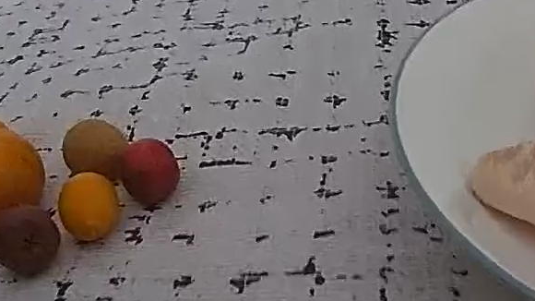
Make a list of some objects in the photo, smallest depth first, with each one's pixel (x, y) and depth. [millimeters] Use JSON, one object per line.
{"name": "orange fruit", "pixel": [89, 205], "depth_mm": 245}
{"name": "small red fruit", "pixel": [150, 170], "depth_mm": 255}
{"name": "dark brown round fruit", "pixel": [96, 146], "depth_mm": 274}

